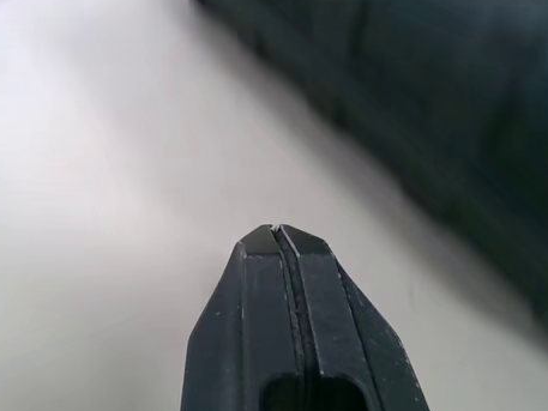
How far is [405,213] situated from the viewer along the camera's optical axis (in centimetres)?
13.2

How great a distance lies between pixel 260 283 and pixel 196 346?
1.3 centimetres

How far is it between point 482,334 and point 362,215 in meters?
0.041

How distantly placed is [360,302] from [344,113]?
87mm

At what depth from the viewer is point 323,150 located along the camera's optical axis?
145 millimetres

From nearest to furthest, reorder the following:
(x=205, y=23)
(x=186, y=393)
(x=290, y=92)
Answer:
(x=186, y=393) → (x=290, y=92) → (x=205, y=23)

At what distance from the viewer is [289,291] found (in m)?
0.069

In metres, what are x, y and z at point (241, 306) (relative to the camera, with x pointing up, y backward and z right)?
(-0.014, -0.066, -0.005)

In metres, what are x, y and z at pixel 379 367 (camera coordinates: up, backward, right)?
(-0.021, -0.061, 0.013)

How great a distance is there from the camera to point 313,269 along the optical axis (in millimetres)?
74

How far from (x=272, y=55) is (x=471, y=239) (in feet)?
0.294

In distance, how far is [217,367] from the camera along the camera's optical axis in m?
0.058

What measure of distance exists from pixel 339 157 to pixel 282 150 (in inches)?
0.68

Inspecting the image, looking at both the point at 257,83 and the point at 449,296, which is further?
the point at 257,83

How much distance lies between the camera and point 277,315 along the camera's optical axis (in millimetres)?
65

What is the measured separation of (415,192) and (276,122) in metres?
0.048

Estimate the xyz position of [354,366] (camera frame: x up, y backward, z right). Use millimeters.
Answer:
(-20, -60, 10)

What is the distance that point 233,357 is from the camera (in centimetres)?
5.9

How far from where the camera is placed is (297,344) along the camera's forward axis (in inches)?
2.42

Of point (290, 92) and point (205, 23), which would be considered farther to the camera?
point (205, 23)

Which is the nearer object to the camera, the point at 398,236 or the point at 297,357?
the point at 297,357

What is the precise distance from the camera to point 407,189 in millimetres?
136

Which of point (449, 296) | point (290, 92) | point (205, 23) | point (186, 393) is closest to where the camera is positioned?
point (186, 393)
